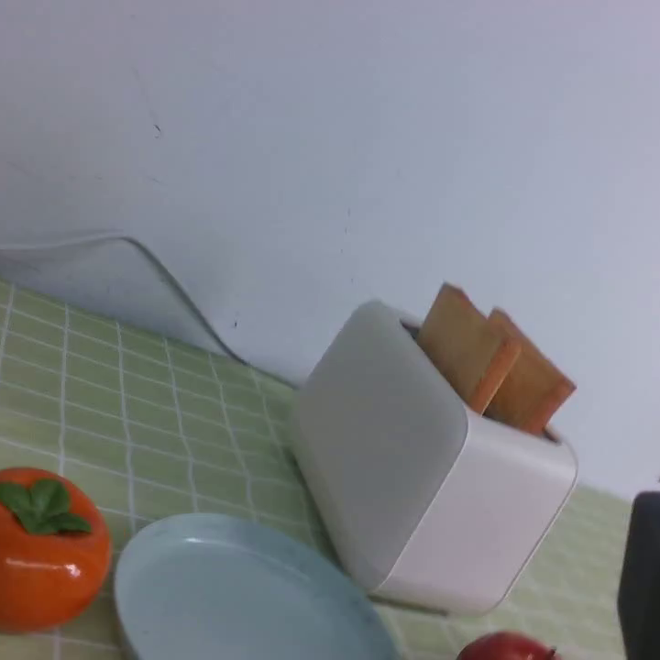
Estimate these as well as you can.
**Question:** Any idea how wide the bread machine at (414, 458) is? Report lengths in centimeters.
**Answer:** 14.6 centimetres.

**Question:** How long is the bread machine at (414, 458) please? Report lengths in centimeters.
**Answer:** 24.0 centimetres.

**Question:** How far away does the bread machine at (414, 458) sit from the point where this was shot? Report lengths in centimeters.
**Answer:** 56.5 centimetres.

